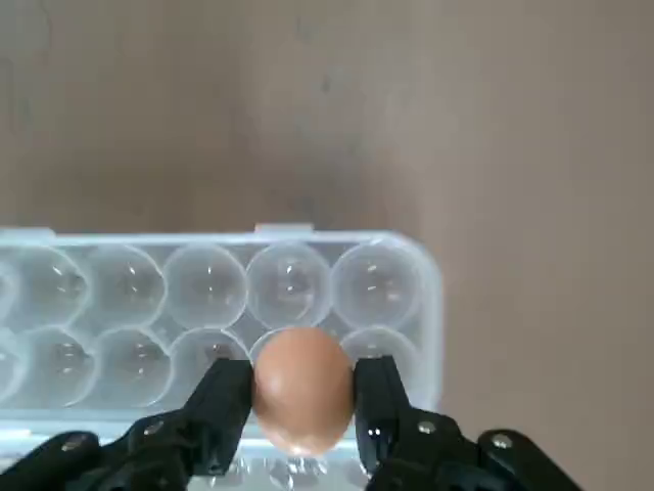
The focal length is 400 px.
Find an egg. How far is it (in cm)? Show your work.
Pixel: (302, 404)
Edges: (303, 327), (303, 455)
Apparent size = 455 − 327 = 128 px
Real size ≈ 3.9 cm
Distance from the camera = focal length × real size ÷ apparent size = 400 × 3.9 ÷ 128 = 12.2 cm
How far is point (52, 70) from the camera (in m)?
0.237
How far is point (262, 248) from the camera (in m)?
0.214
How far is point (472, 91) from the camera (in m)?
0.223
